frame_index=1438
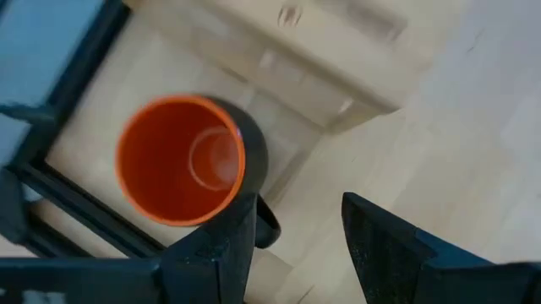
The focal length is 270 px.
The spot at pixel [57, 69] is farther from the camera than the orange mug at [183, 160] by 48 millimetres.
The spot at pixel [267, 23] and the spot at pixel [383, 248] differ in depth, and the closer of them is the spot at pixel [383, 248].
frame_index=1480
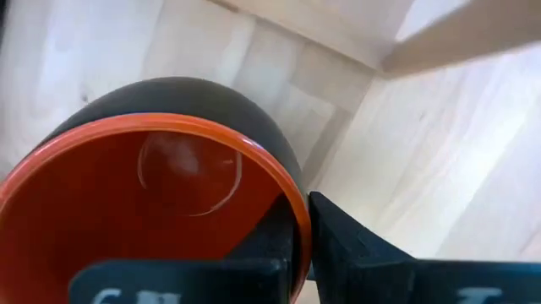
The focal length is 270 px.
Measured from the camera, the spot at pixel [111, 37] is 179 millimetres away.
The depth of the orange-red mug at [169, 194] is 153 millimetres.
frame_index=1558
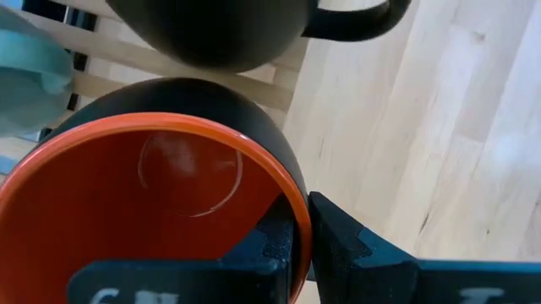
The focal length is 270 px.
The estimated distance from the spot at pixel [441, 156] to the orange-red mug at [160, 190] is 354 millimetres.
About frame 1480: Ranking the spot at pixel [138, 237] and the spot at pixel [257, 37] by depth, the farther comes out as the spot at pixel [257, 37].
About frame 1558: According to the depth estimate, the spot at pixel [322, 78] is 349 millimetres from the camera.
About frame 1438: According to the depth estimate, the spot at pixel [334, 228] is 274 millimetres from the camera.
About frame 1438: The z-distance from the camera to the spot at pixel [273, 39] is 119 millimetres.
